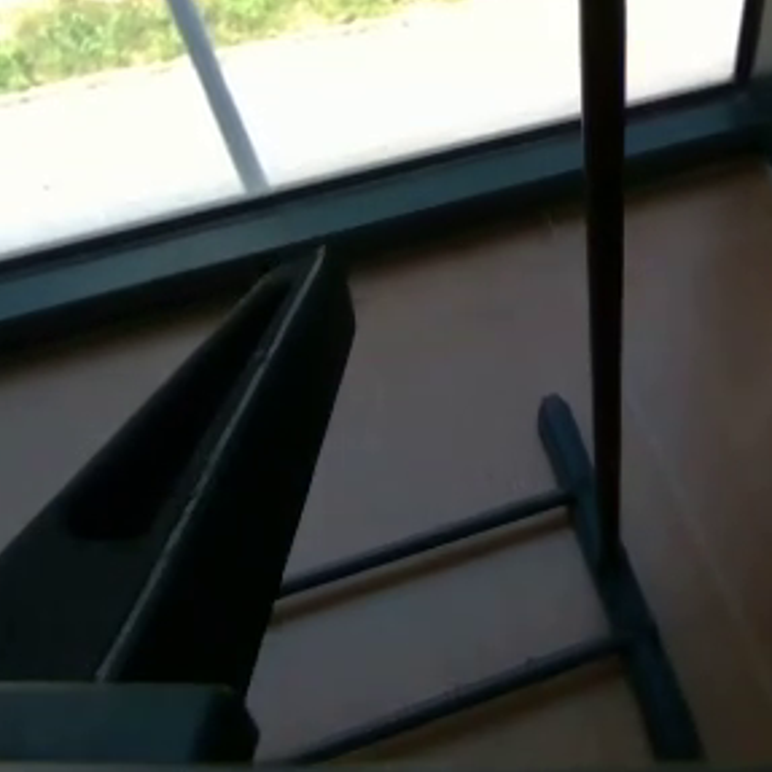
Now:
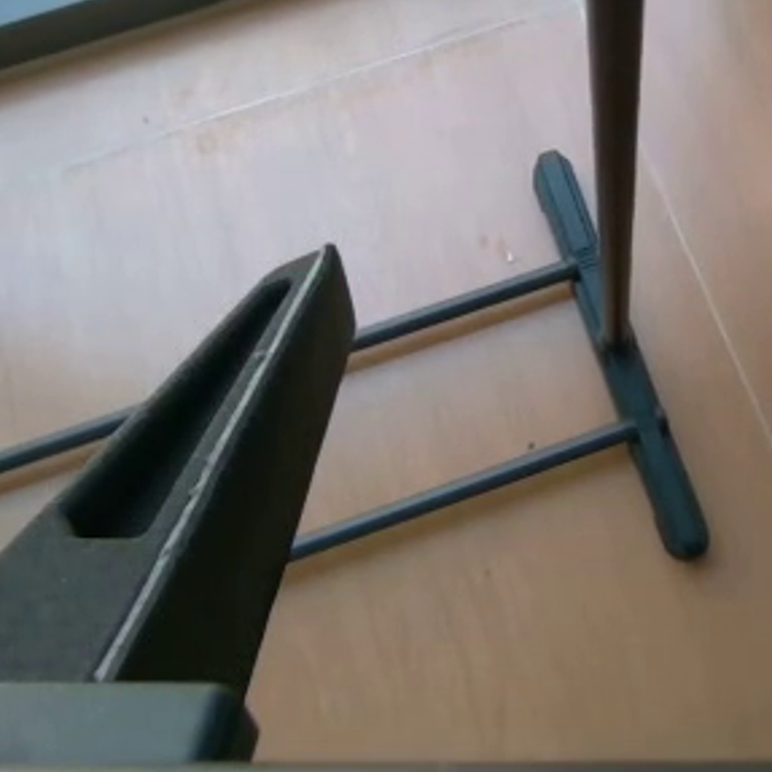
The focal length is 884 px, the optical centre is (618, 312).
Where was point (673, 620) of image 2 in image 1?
out of view
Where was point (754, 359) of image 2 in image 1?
[740, 581]
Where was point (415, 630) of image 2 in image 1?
out of view
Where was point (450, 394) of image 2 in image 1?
[455, 614]
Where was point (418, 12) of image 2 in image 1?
[440, 286]
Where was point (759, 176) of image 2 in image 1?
[734, 422]
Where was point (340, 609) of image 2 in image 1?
out of view
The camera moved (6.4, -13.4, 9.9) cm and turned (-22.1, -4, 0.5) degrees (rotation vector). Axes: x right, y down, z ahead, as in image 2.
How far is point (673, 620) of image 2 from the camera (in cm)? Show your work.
Same point in image 1: out of view, so can't triangulate
Estimated depth ≈ 81.6 cm
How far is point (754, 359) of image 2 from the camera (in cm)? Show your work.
Same point in image 1: (740, 581)
Lens distortion: small
Corrected for the turn = (740, 581) rotated by (22.1, 4, -0.5) degrees = (799, 232)
Shift in y = 232 - 359 = -127 px
Pixels from centre = 232 - 312 = -80 px
Depth = (focal length * move down - pixels from centre * move ahead) / shift = (884 * (-13.4) - (-80) * 9.9) / (-127) = (-11845.6 - (-792)) / (-127) = -11053.6 / (-127) = 87.0 cm
